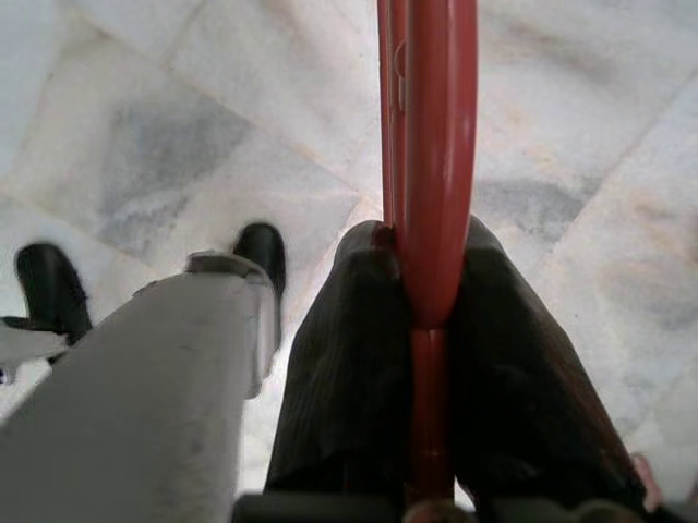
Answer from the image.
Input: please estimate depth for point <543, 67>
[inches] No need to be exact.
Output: Point <543, 67> is at a depth of 25 inches.
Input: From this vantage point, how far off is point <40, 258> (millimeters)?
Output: The range from the camera to point <40, 258> is 595 millimeters.
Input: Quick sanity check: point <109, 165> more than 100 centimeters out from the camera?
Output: No.
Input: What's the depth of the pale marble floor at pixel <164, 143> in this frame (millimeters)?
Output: The distance from the camera to the pale marble floor at pixel <164, 143> is 595 millimeters.
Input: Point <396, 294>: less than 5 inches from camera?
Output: Yes.
